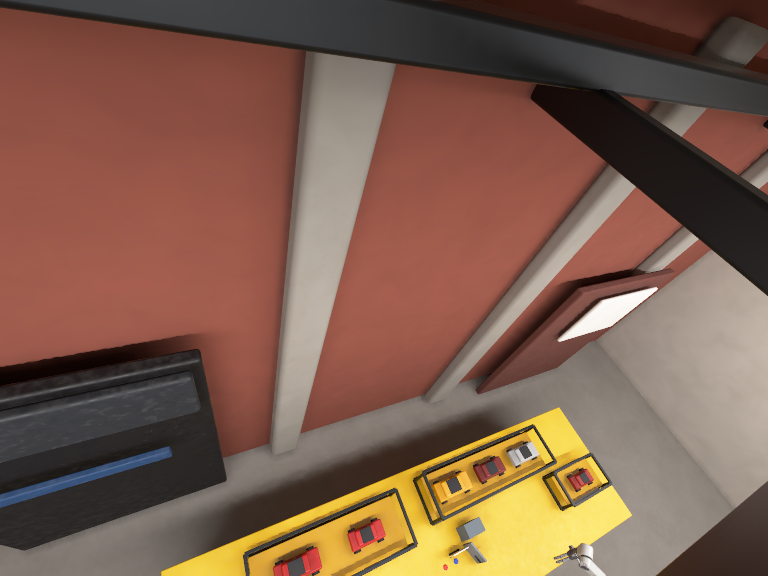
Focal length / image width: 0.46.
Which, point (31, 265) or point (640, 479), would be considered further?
point (640, 479)

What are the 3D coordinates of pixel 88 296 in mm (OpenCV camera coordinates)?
(-1199, 34, 1494)

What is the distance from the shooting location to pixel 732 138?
2546 millimetres

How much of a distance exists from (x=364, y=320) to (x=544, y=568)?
2545 millimetres

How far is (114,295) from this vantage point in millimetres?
1541

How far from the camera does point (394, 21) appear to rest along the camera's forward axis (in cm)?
87.8

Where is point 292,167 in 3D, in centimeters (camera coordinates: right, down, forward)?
(-34.7, -45.7, 139.8)

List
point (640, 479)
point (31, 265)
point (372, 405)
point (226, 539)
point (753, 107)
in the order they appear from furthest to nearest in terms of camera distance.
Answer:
point (640, 479) → point (372, 405) → point (226, 539) → point (753, 107) → point (31, 265)

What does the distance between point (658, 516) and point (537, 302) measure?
3.165m

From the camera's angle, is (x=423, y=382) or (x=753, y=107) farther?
(x=423, y=382)

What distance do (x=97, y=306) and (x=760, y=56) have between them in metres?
3.502

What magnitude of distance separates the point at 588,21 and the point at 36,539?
15.083 ft

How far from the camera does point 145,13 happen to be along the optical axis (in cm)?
70.0

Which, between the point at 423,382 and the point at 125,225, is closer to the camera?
the point at 125,225

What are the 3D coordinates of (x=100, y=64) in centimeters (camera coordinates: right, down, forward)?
(-73.2, -57.7, 95.0)

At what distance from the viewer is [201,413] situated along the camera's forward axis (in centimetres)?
218.1

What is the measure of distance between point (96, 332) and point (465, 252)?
199.1cm

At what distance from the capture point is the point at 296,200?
55.54 inches

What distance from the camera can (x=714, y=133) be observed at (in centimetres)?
240.1

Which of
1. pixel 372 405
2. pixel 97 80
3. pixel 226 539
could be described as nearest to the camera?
pixel 97 80

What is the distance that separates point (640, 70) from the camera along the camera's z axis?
131.5 centimetres

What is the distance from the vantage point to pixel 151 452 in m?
2.109

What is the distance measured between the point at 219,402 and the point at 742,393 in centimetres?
578.1
